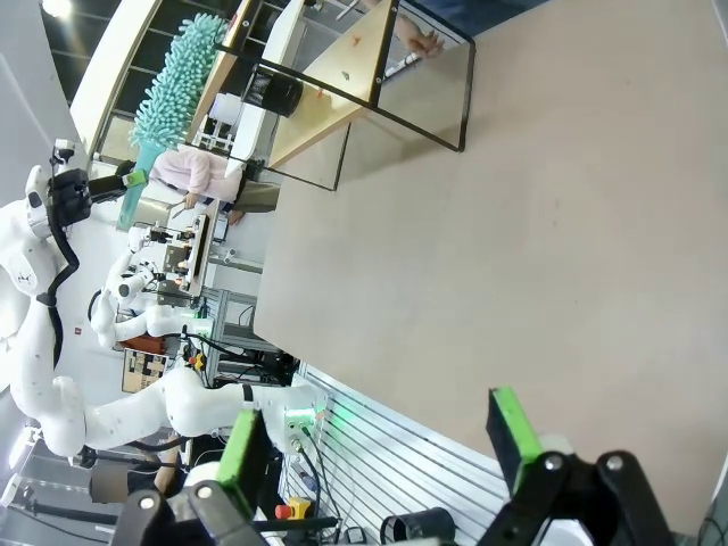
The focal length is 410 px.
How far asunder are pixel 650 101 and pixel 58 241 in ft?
2.774

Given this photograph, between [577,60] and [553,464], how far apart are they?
477 millimetres

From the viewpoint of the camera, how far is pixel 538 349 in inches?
15.36

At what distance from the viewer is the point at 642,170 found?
1.035 feet

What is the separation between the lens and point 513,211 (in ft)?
1.484

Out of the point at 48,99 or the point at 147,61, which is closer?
the point at 48,99

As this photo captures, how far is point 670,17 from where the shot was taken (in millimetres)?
277

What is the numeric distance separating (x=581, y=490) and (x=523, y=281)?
0.362 m

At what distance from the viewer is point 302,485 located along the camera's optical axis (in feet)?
3.399

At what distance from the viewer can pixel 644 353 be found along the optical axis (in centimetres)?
29.2

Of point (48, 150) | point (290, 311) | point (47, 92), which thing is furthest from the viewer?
point (48, 150)

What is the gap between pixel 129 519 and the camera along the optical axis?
0.079 metres

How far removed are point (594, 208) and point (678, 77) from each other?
16.9cm

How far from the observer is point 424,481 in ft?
2.225

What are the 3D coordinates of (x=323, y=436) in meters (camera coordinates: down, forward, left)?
(0.398, 1.002, 0.106)

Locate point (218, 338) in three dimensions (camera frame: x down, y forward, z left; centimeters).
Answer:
(33.8, 232.0, 86.7)

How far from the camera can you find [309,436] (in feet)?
3.291

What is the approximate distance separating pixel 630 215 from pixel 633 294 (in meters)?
0.074

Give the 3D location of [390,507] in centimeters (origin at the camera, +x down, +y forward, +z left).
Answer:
(45.5, 73.6, -5.2)

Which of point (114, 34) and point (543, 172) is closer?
point (543, 172)

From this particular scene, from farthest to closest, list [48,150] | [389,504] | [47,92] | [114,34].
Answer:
[114,34] > [48,150] > [47,92] > [389,504]

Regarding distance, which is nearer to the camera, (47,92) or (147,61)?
(47,92)

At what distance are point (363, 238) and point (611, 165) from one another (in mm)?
468
